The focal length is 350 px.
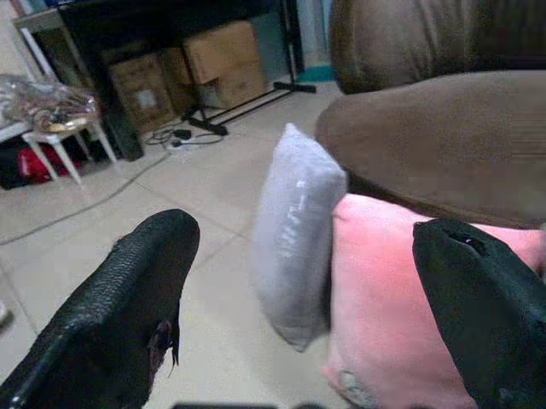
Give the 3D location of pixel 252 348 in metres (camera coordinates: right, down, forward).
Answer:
(-0.052, 0.315, 0.763)

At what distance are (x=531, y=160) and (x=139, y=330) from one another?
528 mm

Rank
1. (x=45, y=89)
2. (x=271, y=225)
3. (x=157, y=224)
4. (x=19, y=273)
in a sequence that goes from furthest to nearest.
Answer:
(x=45, y=89) > (x=19, y=273) > (x=271, y=225) > (x=157, y=224)

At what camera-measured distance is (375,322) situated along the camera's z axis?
19.55 inches

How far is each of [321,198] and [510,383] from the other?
0.515m

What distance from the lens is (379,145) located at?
0.582 metres

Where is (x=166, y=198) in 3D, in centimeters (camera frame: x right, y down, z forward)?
(-43.0, -2.3, 136.0)

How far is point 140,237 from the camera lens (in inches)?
3.06

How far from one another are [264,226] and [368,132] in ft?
0.871

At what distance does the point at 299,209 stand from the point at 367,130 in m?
0.186

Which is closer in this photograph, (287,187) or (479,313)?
(479,313)

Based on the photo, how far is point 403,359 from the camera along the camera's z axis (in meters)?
0.481

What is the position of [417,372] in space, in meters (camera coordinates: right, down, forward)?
(0.194, 0.232, 0.479)

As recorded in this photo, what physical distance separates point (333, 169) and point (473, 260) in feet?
1.661

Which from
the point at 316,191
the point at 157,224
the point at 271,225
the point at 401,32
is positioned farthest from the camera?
the point at 401,32

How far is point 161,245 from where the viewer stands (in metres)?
0.076

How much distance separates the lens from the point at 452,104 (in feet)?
1.946

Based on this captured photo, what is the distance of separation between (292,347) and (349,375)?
191 mm

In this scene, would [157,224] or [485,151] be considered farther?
[485,151]

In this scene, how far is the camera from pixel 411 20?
77.0 centimetres

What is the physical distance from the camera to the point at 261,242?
28.19 inches

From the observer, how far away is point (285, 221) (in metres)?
0.631

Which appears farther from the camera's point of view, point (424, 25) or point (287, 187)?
point (424, 25)
